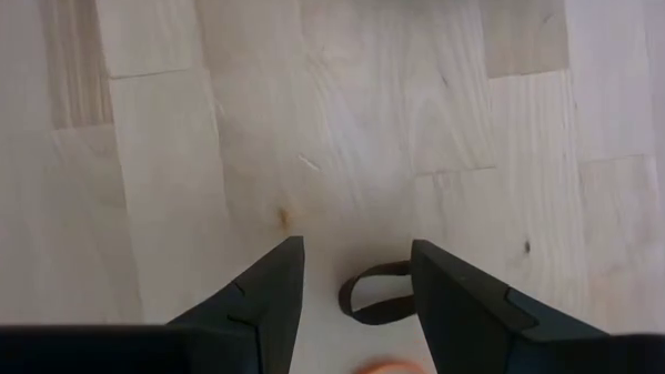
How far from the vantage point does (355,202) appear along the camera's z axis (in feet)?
0.597

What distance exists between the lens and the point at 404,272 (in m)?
0.184

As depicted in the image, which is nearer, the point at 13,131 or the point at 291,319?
the point at 291,319

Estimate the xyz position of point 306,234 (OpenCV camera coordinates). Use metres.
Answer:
(-0.013, 0.024, 0.179)

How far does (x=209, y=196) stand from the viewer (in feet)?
0.567

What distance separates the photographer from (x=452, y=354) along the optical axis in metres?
0.079

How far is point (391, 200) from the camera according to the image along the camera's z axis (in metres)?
0.184

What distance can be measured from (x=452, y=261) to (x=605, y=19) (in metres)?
0.194

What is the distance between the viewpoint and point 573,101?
0.195m

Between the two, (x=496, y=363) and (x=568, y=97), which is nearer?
(x=496, y=363)

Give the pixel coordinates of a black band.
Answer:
(375, 299)

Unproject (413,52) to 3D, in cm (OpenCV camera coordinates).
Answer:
(4.1, -6.8, 18.4)

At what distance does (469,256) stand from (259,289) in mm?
149

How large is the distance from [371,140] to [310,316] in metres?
0.094

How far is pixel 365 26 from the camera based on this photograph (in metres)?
0.181

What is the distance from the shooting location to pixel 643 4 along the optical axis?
199 millimetres

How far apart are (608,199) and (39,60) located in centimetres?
29.7
